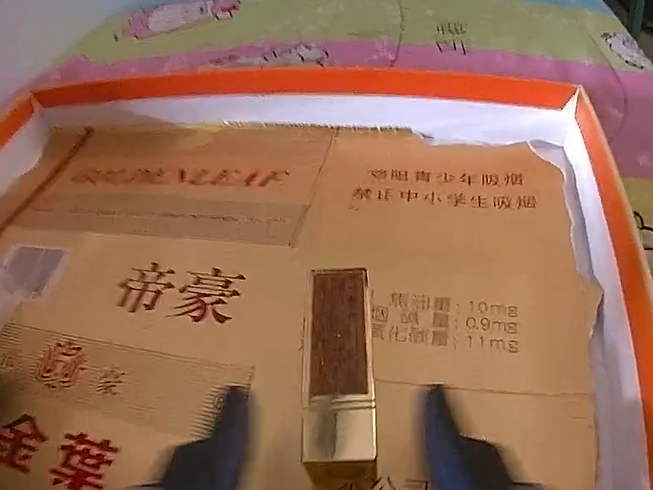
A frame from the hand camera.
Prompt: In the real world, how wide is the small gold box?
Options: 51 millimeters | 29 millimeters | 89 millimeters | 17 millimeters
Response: 17 millimeters

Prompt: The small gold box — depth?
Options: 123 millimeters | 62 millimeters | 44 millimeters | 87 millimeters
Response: 123 millimeters

